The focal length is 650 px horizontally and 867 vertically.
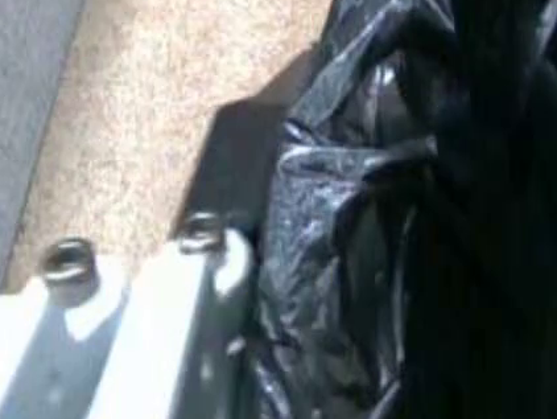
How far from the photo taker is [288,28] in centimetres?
41.3

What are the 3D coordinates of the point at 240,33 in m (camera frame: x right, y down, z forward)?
(-0.024, -0.086, 0.425)

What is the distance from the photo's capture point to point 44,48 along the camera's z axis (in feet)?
1.42

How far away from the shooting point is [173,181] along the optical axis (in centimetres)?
41.7

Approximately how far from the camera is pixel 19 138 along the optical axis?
420 millimetres

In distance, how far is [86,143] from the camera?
0.44m

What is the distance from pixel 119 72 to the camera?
17.61 inches

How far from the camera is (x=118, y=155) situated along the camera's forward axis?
16.97 inches

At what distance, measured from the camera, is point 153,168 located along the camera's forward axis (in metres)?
0.42

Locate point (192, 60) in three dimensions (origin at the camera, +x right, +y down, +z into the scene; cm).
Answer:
(-5.5, -7.4, 43.2)

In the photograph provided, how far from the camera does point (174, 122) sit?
42.3 cm
